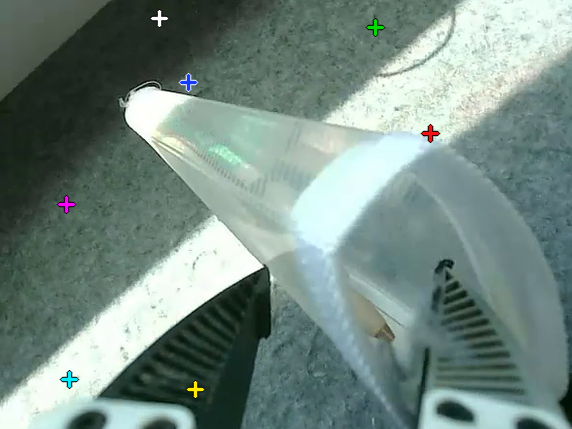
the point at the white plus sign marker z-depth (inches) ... 14
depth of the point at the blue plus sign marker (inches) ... 13
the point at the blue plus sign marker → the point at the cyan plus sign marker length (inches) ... 9
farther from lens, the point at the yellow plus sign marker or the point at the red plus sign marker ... point at the red plus sign marker
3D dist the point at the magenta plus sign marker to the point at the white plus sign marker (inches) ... 6
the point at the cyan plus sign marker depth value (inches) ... 12
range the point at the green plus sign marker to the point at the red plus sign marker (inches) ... 3
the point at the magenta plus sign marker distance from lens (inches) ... 13
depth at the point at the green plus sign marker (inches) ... 12
